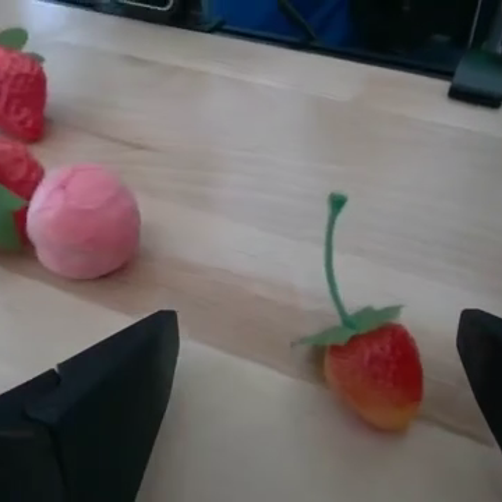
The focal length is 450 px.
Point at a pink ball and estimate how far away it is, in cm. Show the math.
Location: (82, 221)
Endpoints: (82, 165), (82, 279)
Size in the image = 279 − 165 = 114 px
Actual size ≈ 3.3 cm
Depth = focal length × actual size / size in the image = 450 × 3.3 / 114 = 13.0 cm
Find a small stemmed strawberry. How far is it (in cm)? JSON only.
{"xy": [374, 375], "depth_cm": 10.4}
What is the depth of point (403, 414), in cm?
10.3
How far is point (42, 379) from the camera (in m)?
0.07
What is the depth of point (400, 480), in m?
0.10
